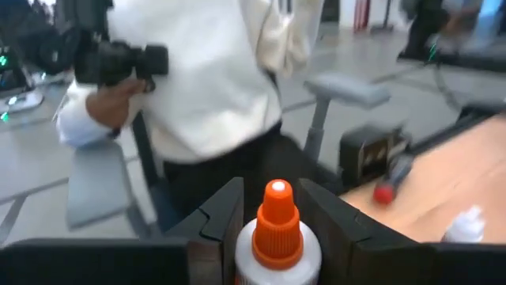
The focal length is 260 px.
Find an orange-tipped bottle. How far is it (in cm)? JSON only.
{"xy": [278, 252], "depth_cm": 7.1}
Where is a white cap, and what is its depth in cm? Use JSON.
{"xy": [466, 229], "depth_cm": 16.4}
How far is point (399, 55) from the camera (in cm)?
63.3
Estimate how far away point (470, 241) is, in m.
0.165
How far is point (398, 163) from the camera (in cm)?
26.1
